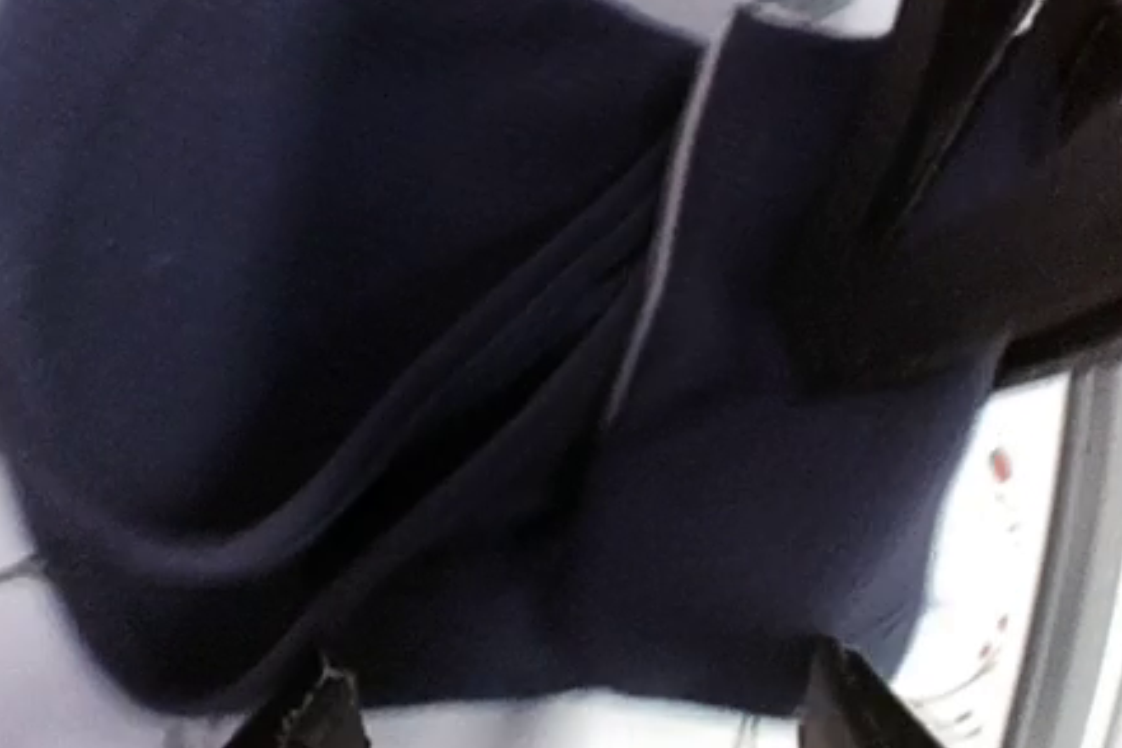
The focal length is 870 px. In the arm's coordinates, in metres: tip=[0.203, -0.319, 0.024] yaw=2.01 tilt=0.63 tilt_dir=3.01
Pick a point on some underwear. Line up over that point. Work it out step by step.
Underwear: at (337, 293)
Spot straight below the gripper: (539, 649)
Offset right in the picture ≈ -0.025 m
Offset up in the picture ≈ 0.048 m
Picture right, in the arm's axes = (cos(yaw), sin(yaw)) = (cos(2.01), sin(2.01)) = (-0.425, 0.905)
Picture up, in the arm's axes = (-sin(yaw), cos(yaw)) = (-0.905, -0.425)
Move = offset right × picture right + offset up × picture up = -0.025 × (-0.425, 0.905) + 0.048 × (-0.905, -0.425) = (-0.033, -0.043) m
Target = tip + move = (0.203, -0.319) + (-0.033, -0.043) = (0.170, -0.362) m
Length of the move = √((-0.033)² + (-0.043)²) = 0.054 m
Lined up before the move (within 0.02 m)? 0.054 ≥ 0.02, so no
